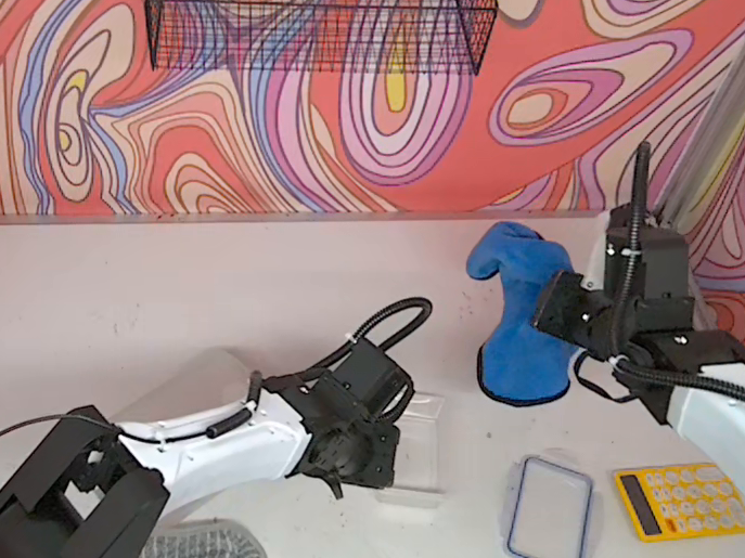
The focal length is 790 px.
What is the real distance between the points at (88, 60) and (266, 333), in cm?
43.2
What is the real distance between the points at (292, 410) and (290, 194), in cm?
62.5
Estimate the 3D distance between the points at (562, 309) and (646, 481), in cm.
29.8
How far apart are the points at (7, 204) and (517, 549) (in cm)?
88.0
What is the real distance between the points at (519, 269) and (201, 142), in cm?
50.4
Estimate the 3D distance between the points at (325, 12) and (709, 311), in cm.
71.2
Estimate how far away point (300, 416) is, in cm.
65.9
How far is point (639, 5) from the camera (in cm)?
100.2
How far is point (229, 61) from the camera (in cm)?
106.9
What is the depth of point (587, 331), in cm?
74.2
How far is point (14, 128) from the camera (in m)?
1.136
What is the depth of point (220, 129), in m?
1.147
